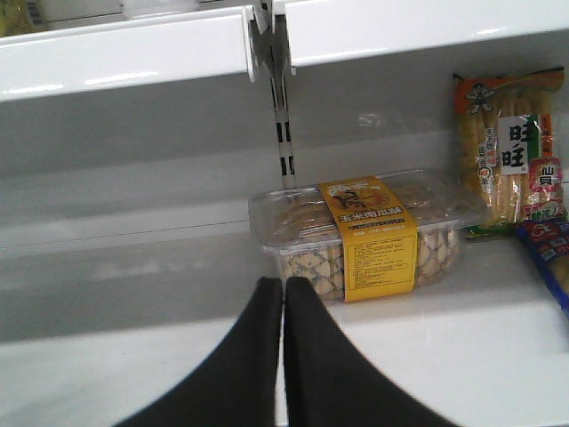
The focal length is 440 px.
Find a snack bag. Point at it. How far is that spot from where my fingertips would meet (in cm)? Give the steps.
Where the fingertips would meet: pixel (286, 309), depth ≈ 12.0 cm
Snack bag: pixel (510, 166), depth ≈ 54.1 cm
Ahead = object depth - fingertip depth = 54.1 - 12.0 = 42.1 cm
Right of the fingertips ≈ 27.3 cm
Down from the fingertips ≈ -7.0 cm
Straight-line distance = √(ahead² + right² + down²) = √(42.1² + 27.3² + (-7.0)²) = 50.7 cm
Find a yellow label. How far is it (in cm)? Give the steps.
Position in the image: (378, 229)
Opposite edges: (343, 242), (415, 226)
Apparent size = √((415 - 343)² + (242 - 226)²) = 74 px
Physical size ≈ 7.2 cm
Depth = focal length · physical size / apparent size = 440 · 7.2 / 74 = 42.8 cm
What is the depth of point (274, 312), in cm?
9.5
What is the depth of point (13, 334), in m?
0.50
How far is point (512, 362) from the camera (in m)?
0.37
